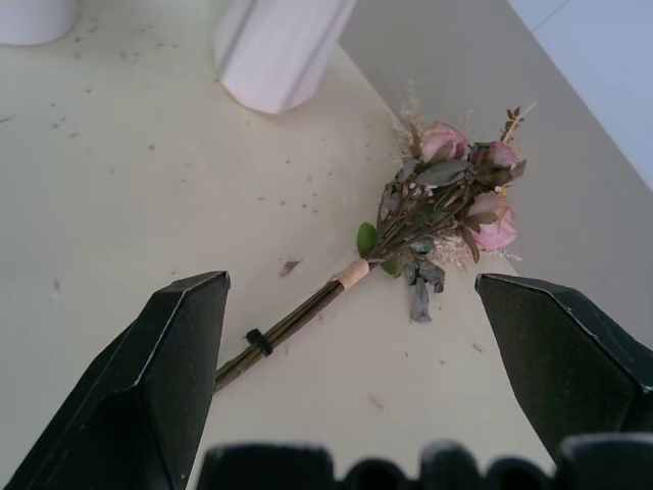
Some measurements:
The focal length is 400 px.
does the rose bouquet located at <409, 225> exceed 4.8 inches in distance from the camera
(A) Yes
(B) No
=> (A) Yes
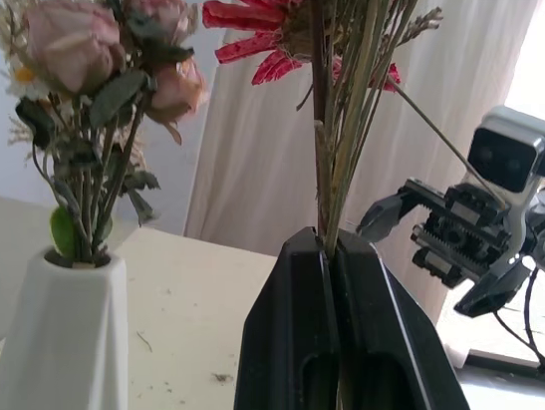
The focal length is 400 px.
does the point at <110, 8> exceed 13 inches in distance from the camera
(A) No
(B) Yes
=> (A) No
